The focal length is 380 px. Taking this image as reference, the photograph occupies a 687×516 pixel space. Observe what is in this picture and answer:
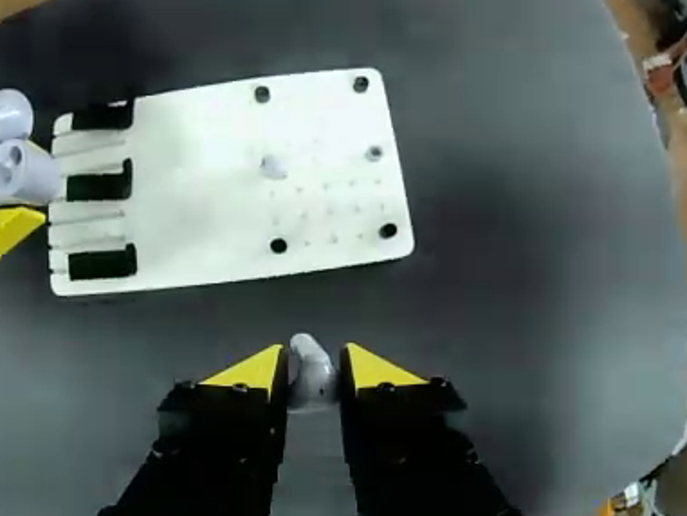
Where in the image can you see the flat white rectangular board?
[233,179]

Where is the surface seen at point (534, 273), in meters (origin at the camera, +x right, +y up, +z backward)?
(0.167, -0.017, -0.305)

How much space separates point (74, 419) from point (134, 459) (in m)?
0.063

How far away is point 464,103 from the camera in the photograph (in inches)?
12.19

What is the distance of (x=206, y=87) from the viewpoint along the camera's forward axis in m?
0.278

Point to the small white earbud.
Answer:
[309,365]

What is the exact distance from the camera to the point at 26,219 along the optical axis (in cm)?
12.1

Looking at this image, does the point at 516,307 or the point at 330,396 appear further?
the point at 516,307

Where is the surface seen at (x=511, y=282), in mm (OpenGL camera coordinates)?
(141, -23, -302)

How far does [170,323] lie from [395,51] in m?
0.300

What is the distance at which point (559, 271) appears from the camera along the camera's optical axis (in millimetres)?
309

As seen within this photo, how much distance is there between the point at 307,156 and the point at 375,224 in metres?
0.074

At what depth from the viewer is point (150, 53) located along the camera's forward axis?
0.921 ft

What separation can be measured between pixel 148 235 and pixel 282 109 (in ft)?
0.473

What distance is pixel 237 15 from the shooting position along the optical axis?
0.959 ft

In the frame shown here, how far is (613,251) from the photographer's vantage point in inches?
12.58

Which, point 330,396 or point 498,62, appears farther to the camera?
point 498,62

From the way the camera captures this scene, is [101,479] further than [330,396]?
Yes

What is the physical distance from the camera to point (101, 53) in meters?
0.275
